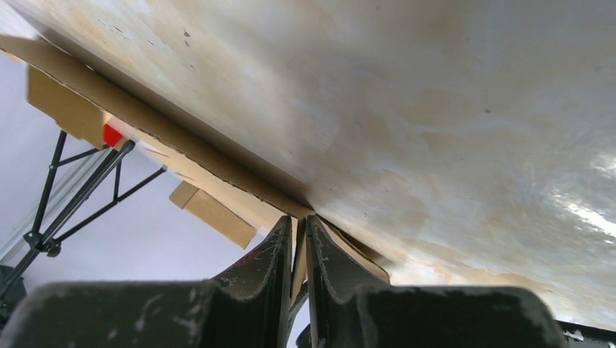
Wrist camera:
deeper object, the surface at [3, 176] vs the surface at [311, 139]: The surface at [3, 176].
depth reading for the surface at [536, 243]: 0.07m.
nearer to lens (the surface at [211, 134] / the surface at [231, 109]): The surface at [231, 109].
deeper object, the surface at [161, 227] vs the surface at [306, 65]: The surface at [161, 227].
the surface at [231, 109] to the surface at [306, 65] straight line: 0.06m.
